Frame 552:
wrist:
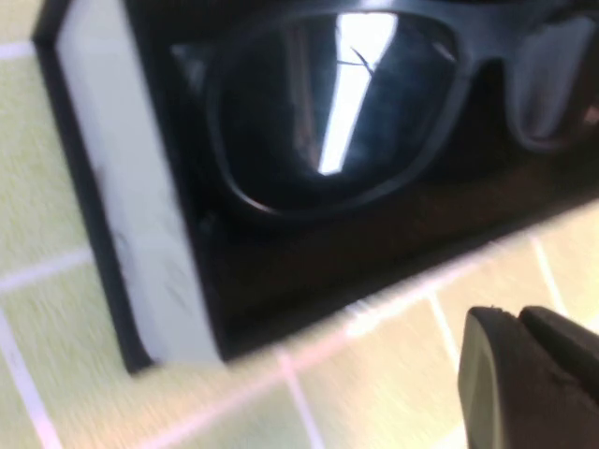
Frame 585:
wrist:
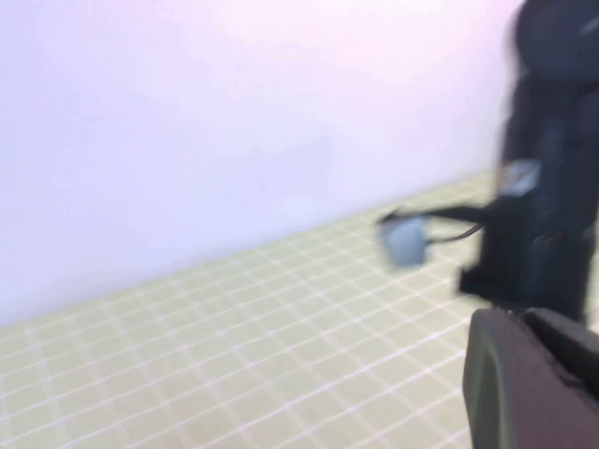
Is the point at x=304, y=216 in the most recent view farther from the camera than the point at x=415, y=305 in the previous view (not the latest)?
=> Yes
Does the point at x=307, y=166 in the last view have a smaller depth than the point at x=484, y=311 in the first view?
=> No
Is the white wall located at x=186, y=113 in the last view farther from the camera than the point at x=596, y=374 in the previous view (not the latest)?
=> Yes
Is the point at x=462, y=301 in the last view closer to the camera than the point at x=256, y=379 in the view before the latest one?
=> No
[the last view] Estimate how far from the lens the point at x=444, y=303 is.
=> 62.4 centimeters
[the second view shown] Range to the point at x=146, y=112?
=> 68.1 centimeters
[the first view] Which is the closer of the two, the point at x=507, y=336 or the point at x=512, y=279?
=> The point at x=507, y=336
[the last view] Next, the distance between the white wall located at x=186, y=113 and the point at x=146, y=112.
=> 5.0 centimeters
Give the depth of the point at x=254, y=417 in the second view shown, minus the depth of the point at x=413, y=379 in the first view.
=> 30.9 centimeters
